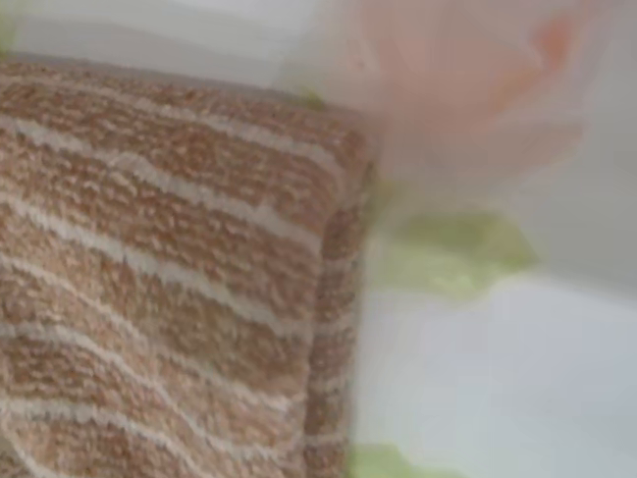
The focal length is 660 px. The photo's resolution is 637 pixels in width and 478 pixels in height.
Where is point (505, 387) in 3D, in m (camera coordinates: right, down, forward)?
(0.033, 0.025, 0.142)

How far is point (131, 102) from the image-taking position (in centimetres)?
11.4

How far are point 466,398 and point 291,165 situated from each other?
2.49 inches

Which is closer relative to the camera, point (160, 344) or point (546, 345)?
point (160, 344)

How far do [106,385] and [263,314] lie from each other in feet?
0.113

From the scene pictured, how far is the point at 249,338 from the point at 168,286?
0.015 metres

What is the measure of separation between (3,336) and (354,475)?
84 mm

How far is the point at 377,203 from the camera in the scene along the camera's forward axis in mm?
132

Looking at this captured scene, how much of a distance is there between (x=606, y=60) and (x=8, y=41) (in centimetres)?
11.9

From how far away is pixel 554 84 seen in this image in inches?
4.57

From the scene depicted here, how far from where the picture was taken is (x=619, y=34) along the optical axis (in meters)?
0.111

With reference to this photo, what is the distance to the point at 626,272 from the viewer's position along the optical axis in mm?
127

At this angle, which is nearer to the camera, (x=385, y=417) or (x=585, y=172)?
(x=585, y=172)

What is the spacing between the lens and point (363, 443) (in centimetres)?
15.8

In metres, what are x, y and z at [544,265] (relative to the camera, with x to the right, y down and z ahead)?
(0.037, 0.003, 0.130)

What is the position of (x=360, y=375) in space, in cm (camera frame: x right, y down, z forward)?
(0.7, 2.6, 15.0)

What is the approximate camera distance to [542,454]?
14.6cm

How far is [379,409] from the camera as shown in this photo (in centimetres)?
15.3

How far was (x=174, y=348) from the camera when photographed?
109mm
